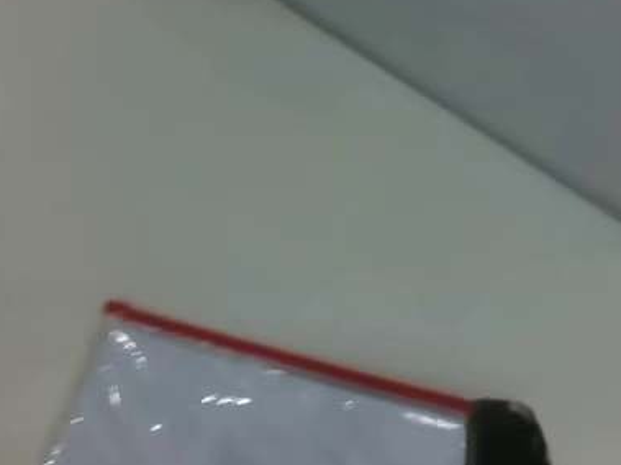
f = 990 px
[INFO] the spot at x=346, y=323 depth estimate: 0.75 m
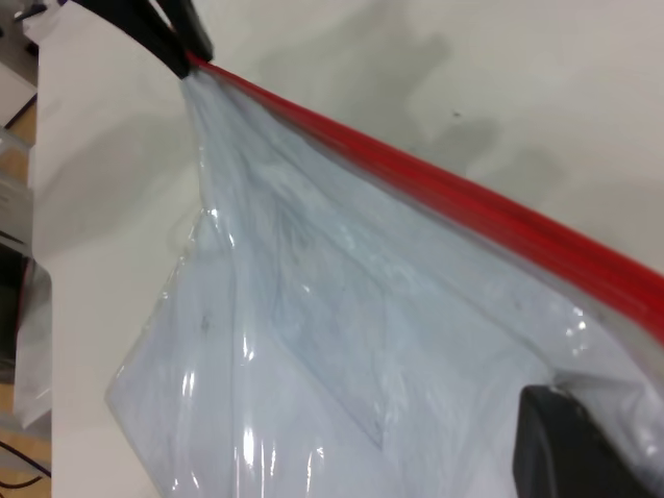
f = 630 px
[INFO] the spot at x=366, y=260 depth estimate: 0.29 m
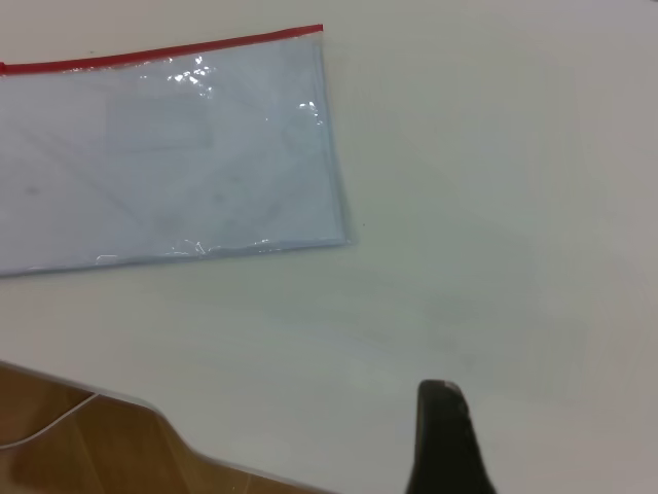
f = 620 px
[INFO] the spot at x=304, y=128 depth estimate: 0.58 m
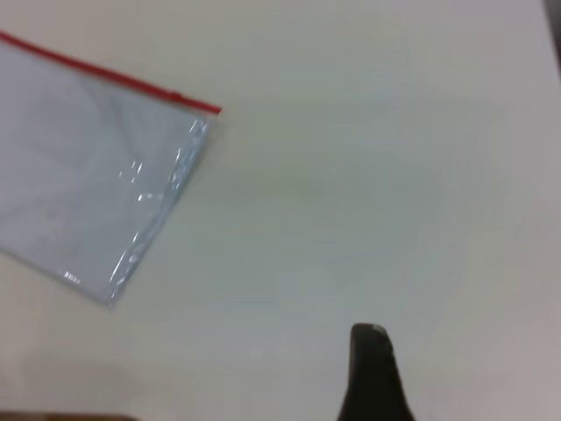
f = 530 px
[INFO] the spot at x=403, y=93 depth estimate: 0.58 m
